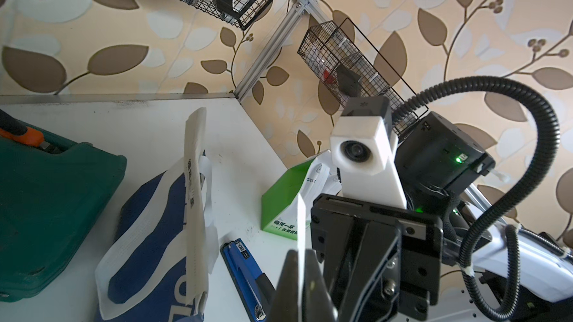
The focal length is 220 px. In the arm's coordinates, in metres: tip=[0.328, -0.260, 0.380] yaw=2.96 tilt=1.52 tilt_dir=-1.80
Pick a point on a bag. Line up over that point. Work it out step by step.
Bag: at (150, 256)
Spot straight below the gripper: below the image
Gap right in the image ~ -0.042 m
Gap up in the image ~ 0.089 m
Image right, in the arm's axes = (cos(yaw), sin(yaw)) = (cos(2.96), sin(2.96)) = (-0.984, 0.181)
Image up, in the arm's axes = (-sin(yaw), cos(yaw)) = (-0.181, -0.984)
Move = gap right * image right + gap up * image up = -0.042 * (-0.984, 0.181) + 0.089 * (-0.181, -0.984) = (0.025, -0.095) m
Target = tip + move = (0.328, -0.260) + (0.025, -0.095) = (0.353, -0.355) m
Distance to move = sqrt(0.025**2 + (-0.095)**2) = 0.098 m
Lined up before moving (within 0.02 m)? 0.098 >= 0.02, so no
